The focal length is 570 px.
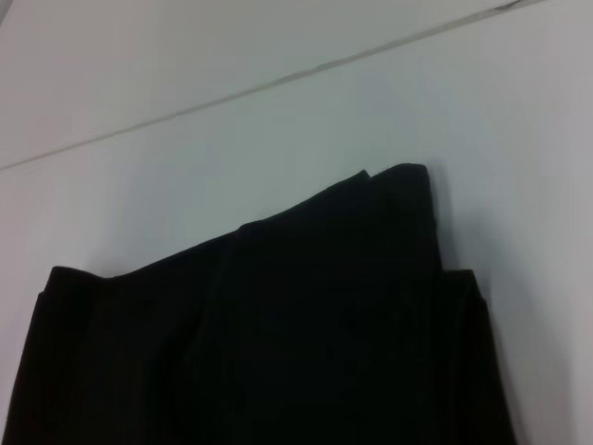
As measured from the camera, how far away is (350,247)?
270 millimetres

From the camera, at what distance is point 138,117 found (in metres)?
0.468

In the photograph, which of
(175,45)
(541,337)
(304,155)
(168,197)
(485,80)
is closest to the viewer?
(541,337)

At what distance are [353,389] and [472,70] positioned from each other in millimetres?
167

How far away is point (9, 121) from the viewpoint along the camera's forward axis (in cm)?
63.0

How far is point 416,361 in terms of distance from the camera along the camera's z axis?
0.228 meters

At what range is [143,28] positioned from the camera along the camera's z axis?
53.8 centimetres

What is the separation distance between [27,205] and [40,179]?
0.085 feet

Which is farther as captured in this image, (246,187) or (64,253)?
(64,253)

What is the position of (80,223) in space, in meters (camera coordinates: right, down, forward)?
(-0.166, 0.001, 0.445)

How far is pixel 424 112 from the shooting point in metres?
0.295

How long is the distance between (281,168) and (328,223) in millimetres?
70

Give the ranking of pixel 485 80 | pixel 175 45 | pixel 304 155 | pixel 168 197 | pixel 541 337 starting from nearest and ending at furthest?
1. pixel 541 337
2. pixel 485 80
3. pixel 304 155
4. pixel 168 197
5. pixel 175 45

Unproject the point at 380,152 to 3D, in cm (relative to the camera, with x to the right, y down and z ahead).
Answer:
(4.4, -3.7, 30.0)

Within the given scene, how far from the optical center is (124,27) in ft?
1.857

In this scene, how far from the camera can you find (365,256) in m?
0.264

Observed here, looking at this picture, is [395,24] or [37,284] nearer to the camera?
[395,24]

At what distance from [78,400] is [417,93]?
251mm

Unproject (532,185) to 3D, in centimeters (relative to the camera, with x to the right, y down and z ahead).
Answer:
(9.9, -1.6, 24.3)

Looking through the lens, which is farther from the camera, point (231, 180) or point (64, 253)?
point (64, 253)

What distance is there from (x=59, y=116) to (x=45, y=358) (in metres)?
0.300

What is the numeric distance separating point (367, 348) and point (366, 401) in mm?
22

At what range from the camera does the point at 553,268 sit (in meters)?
0.222
